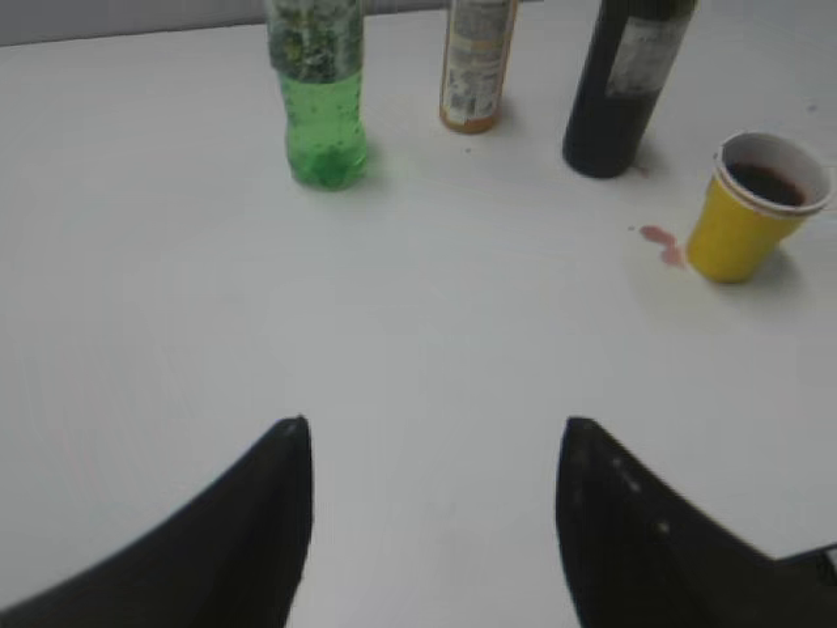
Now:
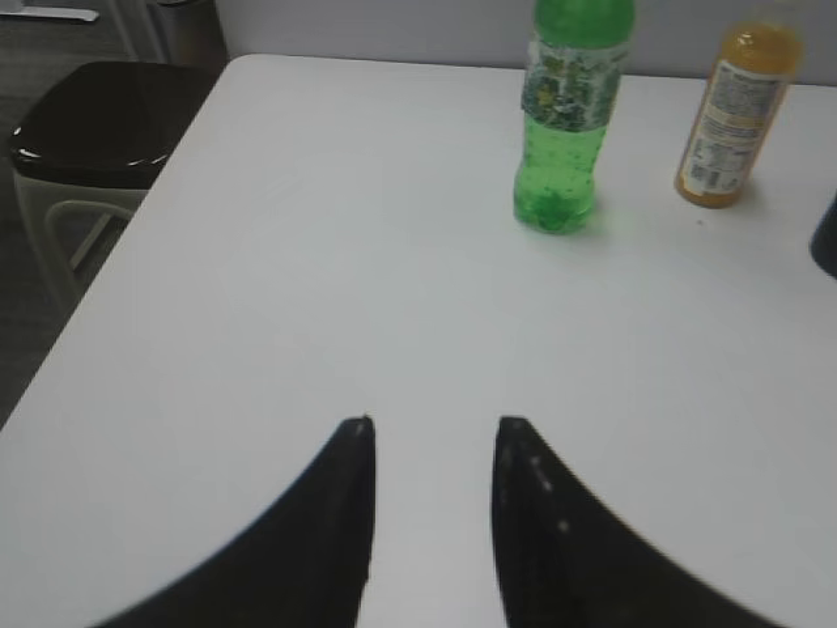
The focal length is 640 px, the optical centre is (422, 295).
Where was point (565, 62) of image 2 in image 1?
[303, 12]
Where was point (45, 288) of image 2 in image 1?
out of view
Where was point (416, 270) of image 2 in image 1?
[204, 259]
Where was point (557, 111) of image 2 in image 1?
[308, 64]
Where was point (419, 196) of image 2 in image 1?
[186, 179]
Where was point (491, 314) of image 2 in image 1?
[295, 286]
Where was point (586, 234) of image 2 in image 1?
[369, 184]
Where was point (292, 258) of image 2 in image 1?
[53, 279]
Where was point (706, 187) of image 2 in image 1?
[467, 115]
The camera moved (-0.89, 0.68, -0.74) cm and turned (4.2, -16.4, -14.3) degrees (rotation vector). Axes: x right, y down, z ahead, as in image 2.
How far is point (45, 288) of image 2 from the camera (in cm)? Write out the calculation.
Same point in image 1: out of view, so can't triangulate
Depth by eye ≈ 136.2 cm
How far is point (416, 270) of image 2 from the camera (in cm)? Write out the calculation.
Same point in image 1: (204, 259)
Lens distortion: small
Corrected for the turn = (204, 259) rotated by (-4.2, 16.4, 14.3) degrees = (403, 279)
Shift in x = 403 − 416 = -13 px
Pixels from centre = 403 − 422 = -19 px
Depth = (focal length × move right − pixels from centre × move ahead) ÷ shift = (640 × (-0.89) − (-19) × (-0.74)) ÷ (-13) = (-569.6 − 14.06) ÷ (-13) = -583.66 ÷ (-13) = 44.9 cm
